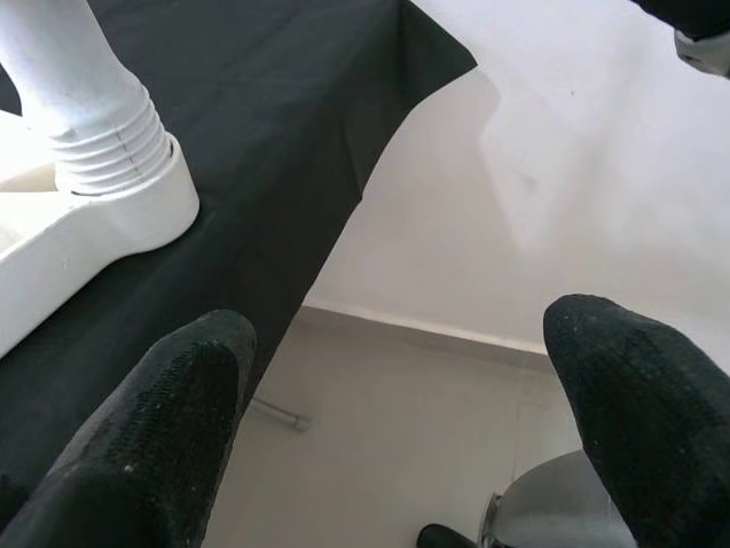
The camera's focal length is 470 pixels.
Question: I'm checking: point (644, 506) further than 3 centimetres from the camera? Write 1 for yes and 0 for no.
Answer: 1

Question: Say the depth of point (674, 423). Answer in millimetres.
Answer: about 64 millimetres

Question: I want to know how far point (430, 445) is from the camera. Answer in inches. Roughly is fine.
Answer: about 37 inches

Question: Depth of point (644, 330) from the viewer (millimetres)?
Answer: about 77 millimetres

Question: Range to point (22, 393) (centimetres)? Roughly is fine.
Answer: about 20 centimetres

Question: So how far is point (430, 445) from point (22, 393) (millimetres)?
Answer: about 837 millimetres

